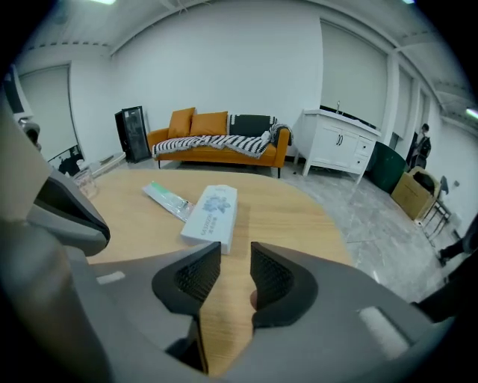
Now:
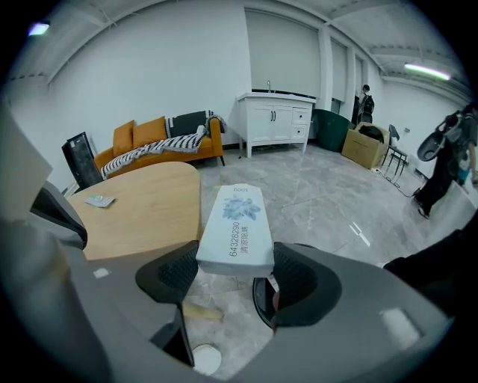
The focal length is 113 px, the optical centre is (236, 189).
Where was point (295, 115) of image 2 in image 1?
[359, 144]
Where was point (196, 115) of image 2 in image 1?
[260, 119]
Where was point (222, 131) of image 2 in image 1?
[289, 143]
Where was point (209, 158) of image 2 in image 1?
[265, 167]
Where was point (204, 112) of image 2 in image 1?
[268, 117]
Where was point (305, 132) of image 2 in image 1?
[364, 164]
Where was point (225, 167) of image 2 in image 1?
[280, 180]
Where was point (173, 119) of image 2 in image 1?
[236, 117]
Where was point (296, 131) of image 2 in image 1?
[356, 161]
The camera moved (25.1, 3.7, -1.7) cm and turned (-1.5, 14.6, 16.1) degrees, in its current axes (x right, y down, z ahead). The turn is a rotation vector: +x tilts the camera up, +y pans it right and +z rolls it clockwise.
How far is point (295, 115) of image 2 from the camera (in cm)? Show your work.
Same point in image 1: (359, 144)
Lens distortion: too large to triangulate
Depth ≈ 127.0 cm
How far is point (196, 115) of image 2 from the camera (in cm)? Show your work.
Same point in image 1: (260, 119)
Lens distortion: too large to triangulate
Depth ≈ 140.4 cm
